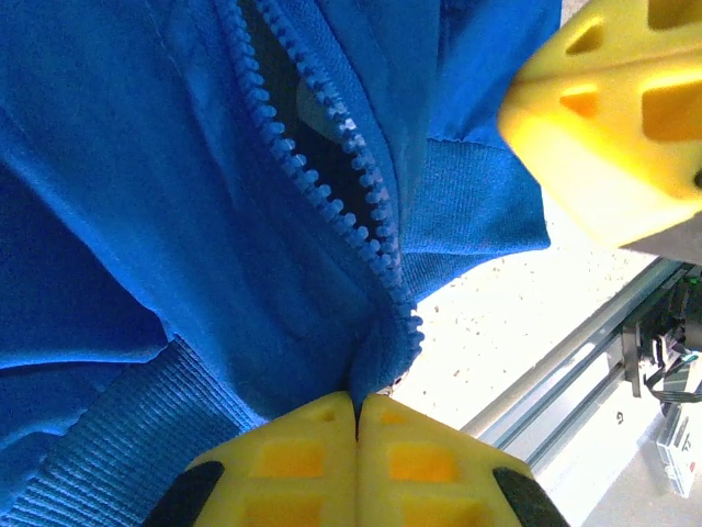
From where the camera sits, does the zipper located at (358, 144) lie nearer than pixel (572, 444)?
yes

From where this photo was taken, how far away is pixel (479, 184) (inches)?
Looks like 7.1 in.

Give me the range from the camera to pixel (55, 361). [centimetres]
Looks like 9.6 cm.

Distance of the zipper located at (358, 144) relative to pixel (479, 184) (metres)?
About 0.111 m apart.

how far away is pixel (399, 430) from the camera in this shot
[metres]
0.074 m from the camera.

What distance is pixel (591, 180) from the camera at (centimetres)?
7.7 cm, roughly.

